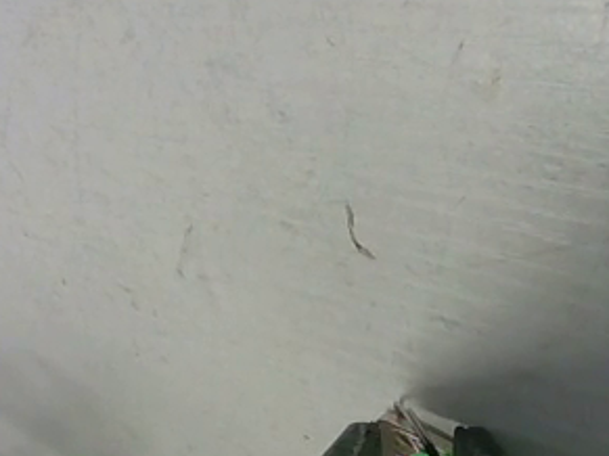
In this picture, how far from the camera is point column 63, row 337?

Roughly 11.2in.

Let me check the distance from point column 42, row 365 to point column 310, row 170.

Roughly 8.9in.

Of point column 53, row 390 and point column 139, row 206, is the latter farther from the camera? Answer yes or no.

No.

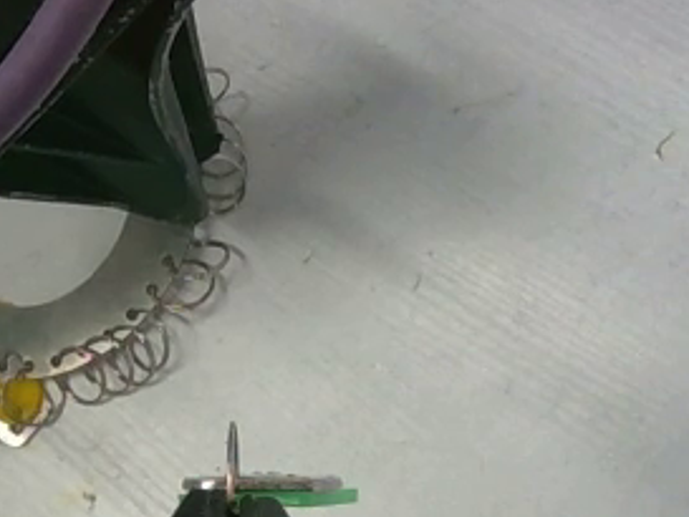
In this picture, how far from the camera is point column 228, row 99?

Roughly 14.3in.

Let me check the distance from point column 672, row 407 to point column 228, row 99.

Roughly 7.2in.

